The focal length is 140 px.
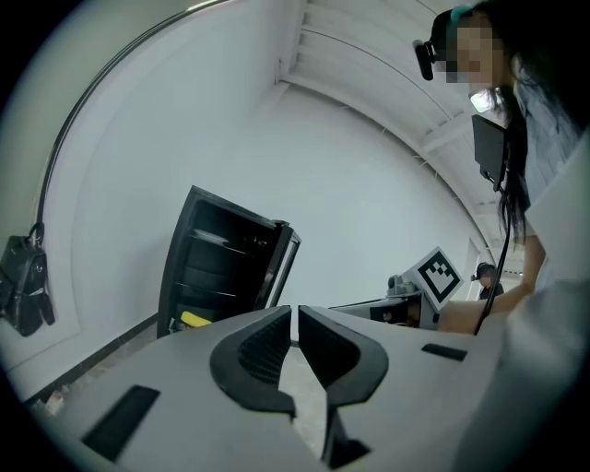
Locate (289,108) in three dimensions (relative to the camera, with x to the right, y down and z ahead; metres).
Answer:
(-0.057, -1.397, 1.205)

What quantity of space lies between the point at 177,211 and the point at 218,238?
52.9 centimetres

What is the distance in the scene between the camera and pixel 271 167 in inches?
46.19

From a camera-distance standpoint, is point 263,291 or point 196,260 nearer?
point 263,291

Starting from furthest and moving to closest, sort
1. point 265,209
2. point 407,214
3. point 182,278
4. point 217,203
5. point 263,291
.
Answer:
point 407,214 → point 265,209 → point 182,278 → point 263,291 → point 217,203

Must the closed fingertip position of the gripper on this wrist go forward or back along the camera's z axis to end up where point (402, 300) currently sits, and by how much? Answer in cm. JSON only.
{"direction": "forward", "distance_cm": 3.3}

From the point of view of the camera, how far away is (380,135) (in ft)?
4.484

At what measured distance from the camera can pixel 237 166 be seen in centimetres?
111.9

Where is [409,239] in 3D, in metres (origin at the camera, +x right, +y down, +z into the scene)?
(1.375, 0.040, 1.395)

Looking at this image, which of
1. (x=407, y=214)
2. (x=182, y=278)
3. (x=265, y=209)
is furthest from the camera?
(x=407, y=214)

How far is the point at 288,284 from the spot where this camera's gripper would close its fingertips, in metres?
1.152

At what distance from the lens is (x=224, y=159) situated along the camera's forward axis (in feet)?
3.535

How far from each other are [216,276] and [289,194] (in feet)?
2.853

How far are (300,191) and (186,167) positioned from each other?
0.923 metres

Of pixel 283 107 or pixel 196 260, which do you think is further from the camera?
pixel 283 107

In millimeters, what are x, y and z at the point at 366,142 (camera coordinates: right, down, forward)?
(826, -1086, 1333)

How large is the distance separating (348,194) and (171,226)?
1.495 m

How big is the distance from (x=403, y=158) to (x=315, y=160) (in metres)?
1.265

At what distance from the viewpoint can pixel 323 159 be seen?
4.103 ft

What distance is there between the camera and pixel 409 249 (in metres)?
1.395

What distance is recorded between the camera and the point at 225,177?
1.097 meters

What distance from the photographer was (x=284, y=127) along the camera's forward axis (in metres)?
1.194

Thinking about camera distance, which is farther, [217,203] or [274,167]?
[274,167]

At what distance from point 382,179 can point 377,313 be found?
1654 mm

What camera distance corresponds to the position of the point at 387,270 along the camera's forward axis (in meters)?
1.341

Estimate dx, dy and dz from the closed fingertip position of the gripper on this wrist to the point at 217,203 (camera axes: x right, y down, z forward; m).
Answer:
(-0.278, -0.167, 0.329)

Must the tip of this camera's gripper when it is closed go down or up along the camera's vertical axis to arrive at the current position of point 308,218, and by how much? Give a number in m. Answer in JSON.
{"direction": "up", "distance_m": 0.204}
